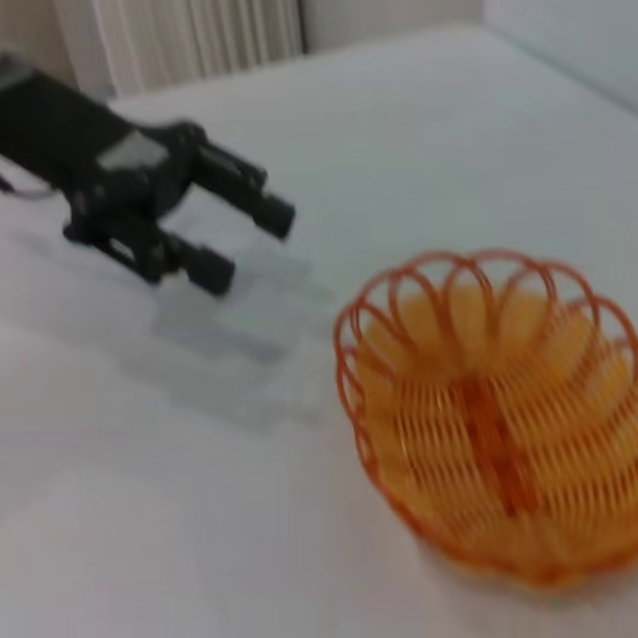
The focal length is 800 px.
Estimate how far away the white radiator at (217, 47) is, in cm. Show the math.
Actual size ≈ 48.6 cm
Endpoints: (69, 47), (302, 47)
Size in the image = 302 - 69 = 233 px
Distance = focal length · actual size / size in the image = 800 · 48.6 / 233 = 166.9 cm
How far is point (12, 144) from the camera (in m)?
0.364
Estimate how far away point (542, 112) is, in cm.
61.1
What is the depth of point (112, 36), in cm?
152.0
